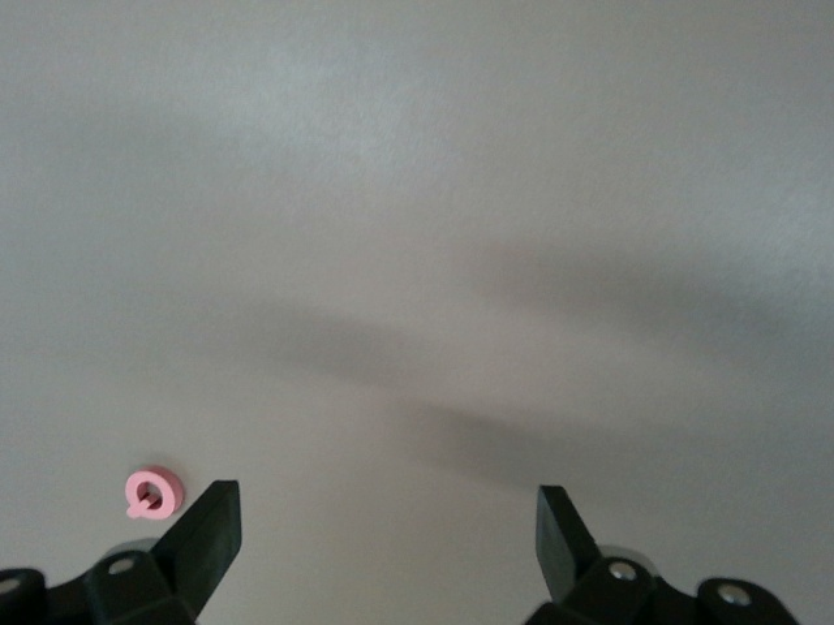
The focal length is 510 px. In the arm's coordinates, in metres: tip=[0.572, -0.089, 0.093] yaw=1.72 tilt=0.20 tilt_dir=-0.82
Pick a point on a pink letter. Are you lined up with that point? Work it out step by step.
Pink letter: pixel (155, 492)
Where the gripper would land: (432, 401)
Error right in the picture ≈ -0.171 m
Error up in the picture ≈ -0.068 m
Picture right, in the arm's axes = (cos(yaw), sin(yaw)) = (cos(1.72), sin(1.72)) = (-0.149, 0.989)
Picture up, in the arm's axes = (-sin(yaw), cos(yaw)) = (-0.989, -0.149)
Move = error right × picture right + error up × picture up = -0.171 × (-0.149, 0.989) + (-0.068) × (-0.989, -0.149) = (0.093, -0.159) m
Goal = tip + move = (0.572, -0.089) + (0.093, -0.159) = (0.665, -0.248) m
Length of the move = √(0.093² + (-0.159)²) = 0.184 m
Lined up (within 0.02 m)? 0.184 ≥ 0.02, so no
